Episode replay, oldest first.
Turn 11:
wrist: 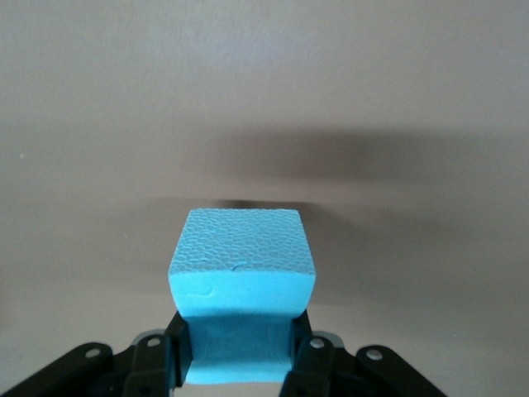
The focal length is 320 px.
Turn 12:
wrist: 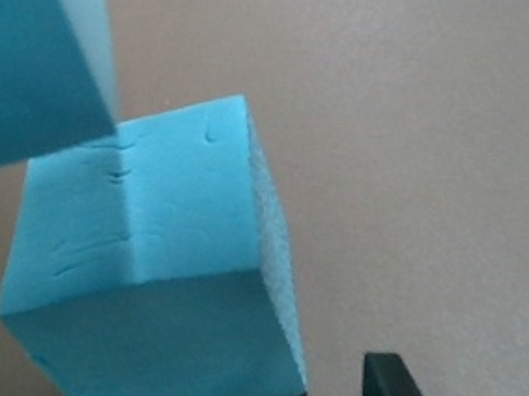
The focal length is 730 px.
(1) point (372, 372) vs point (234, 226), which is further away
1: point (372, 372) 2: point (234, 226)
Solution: 2: point (234, 226)
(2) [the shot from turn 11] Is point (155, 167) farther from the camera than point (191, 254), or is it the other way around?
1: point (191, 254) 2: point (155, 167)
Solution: 2: point (155, 167)
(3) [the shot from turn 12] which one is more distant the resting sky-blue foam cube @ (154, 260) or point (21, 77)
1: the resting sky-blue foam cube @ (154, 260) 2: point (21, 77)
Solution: 1: the resting sky-blue foam cube @ (154, 260)
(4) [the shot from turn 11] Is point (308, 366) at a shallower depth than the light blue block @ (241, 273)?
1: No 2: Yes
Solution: 2: Yes
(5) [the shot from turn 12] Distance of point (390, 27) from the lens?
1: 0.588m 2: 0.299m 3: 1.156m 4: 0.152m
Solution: 2: 0.299m
